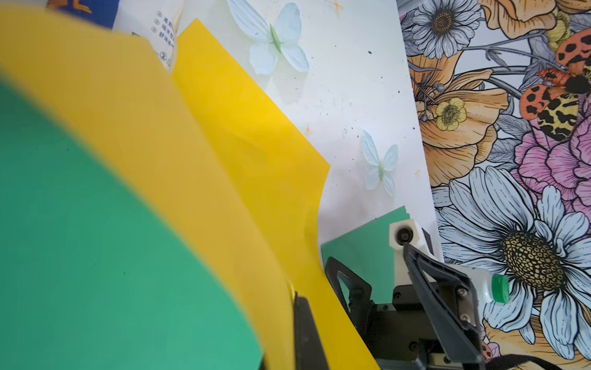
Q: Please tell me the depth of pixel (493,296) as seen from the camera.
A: Close to 16.8 inches.
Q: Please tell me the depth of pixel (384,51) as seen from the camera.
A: Close to 17.6 inches.
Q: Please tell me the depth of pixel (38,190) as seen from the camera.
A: Close to 6.4 inches.
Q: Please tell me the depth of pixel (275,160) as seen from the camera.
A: Close to 11.0 inches.
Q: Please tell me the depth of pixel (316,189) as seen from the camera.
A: Close to 12.4 inches.
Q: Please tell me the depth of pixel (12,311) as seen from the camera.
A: Close to 6.1 inches.
